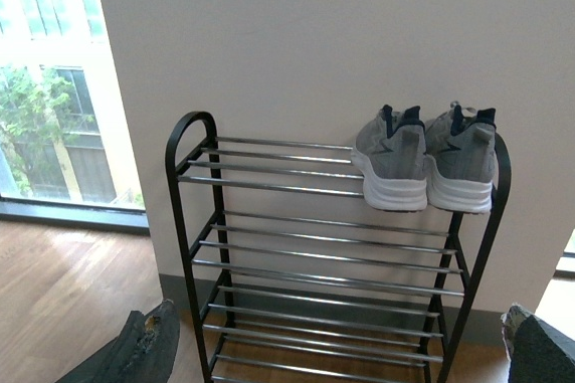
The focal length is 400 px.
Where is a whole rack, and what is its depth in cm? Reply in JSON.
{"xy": [276, 330], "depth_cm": 99.1}
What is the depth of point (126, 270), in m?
1.253
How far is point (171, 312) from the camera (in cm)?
9.6
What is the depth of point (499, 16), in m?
0.558
